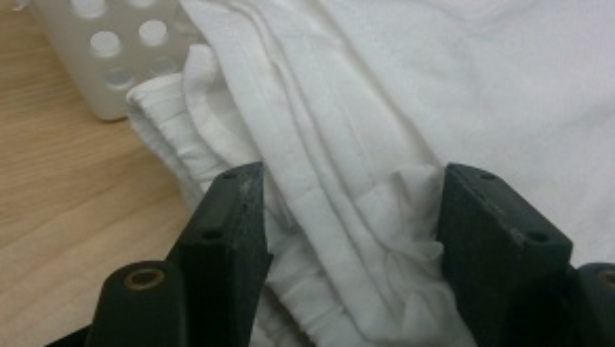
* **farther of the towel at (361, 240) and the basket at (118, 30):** basket
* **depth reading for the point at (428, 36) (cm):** 16
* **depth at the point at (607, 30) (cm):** 18
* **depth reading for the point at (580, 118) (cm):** 15
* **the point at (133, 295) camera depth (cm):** 7
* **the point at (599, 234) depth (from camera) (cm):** 12
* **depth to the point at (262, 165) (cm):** 10
